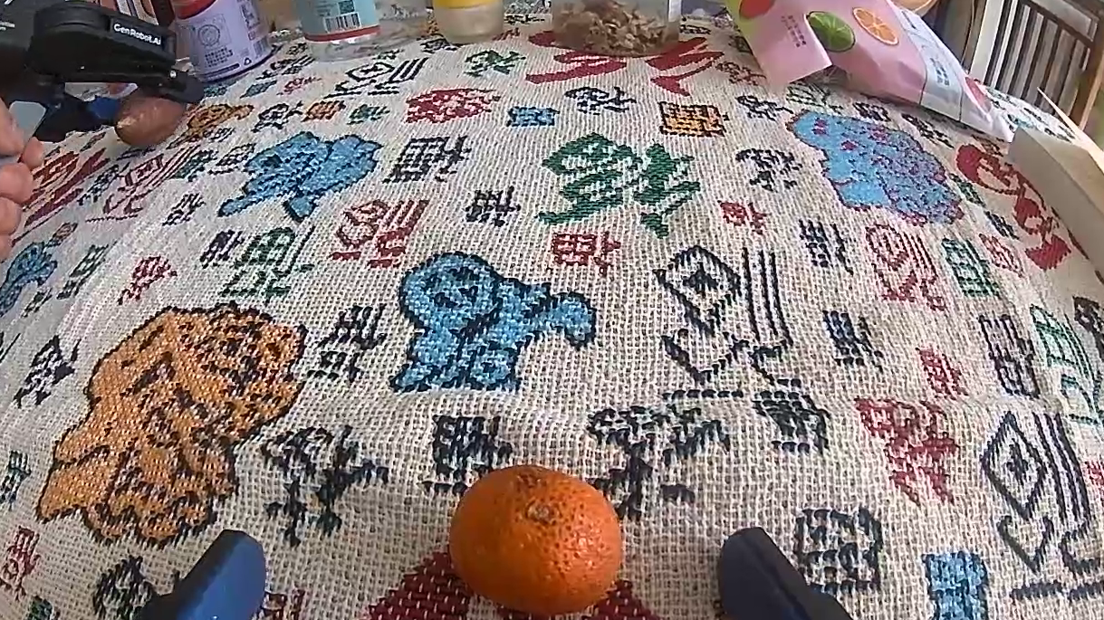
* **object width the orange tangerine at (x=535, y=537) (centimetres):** 3
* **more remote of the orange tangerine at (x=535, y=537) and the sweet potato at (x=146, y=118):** sweet potato
